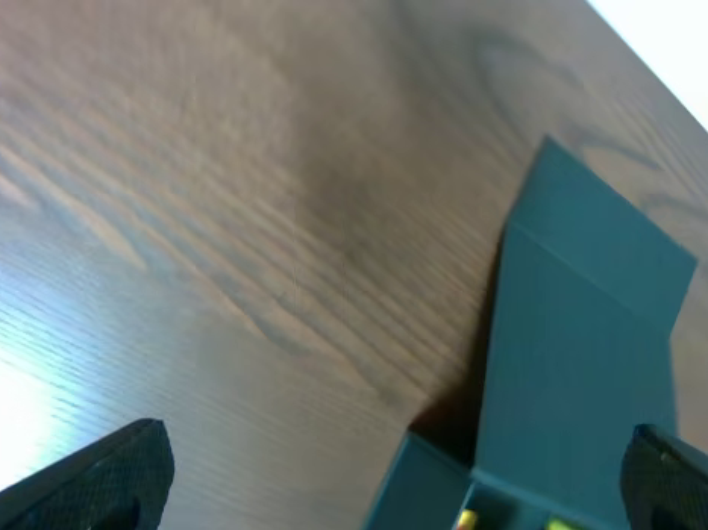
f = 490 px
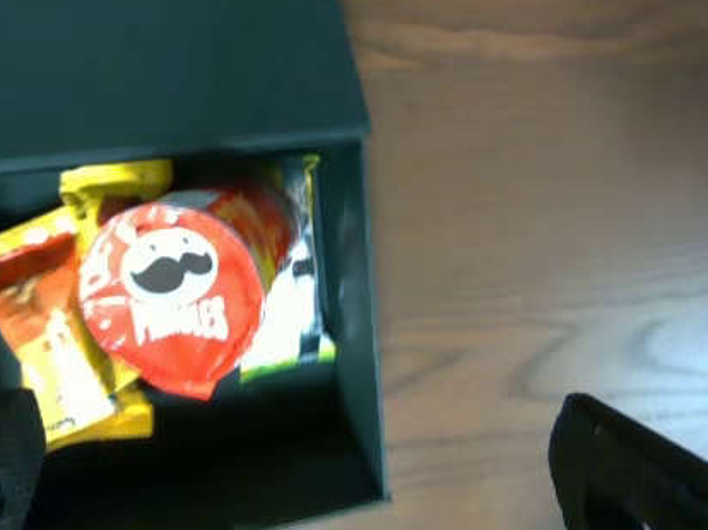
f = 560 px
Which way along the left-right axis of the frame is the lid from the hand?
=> Left
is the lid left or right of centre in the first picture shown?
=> Right
